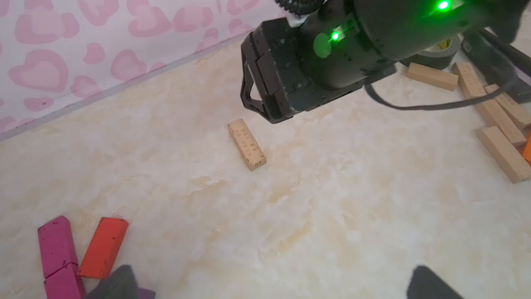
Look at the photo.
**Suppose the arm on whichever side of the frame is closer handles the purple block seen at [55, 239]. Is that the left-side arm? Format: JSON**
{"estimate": "yes"}

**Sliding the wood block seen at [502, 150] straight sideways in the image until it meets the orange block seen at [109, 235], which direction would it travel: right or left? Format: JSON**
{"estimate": "left"}

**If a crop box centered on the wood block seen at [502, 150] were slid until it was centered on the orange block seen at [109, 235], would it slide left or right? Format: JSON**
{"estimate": "left"}

